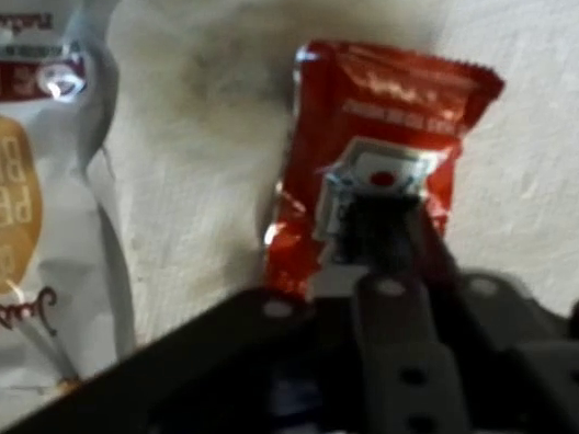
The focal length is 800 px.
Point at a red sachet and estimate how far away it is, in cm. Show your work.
Position in the image: (393, 103)
Edge pixels: (288, 160), (452, 189)
Apparent size = sqrt((452 - 288)^2 + (189 - 160)^2) = 167 px
Real size: about 3.3 cm
Depth = focal length * real size / apparent size = 800 * 3.3 / 167 = 15.8 cm
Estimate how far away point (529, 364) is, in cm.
10.1
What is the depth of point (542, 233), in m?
0.17
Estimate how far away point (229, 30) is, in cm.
15.4
